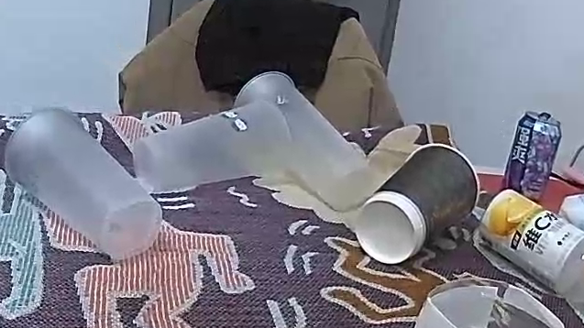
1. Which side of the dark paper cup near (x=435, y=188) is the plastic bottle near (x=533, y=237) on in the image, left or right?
Right.
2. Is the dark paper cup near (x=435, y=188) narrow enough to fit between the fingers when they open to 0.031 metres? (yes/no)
No.
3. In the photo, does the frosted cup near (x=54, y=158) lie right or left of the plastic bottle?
Left.
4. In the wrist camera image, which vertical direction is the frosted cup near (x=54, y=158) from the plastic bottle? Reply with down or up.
Up.
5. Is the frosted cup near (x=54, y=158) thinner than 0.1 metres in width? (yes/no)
Yes.
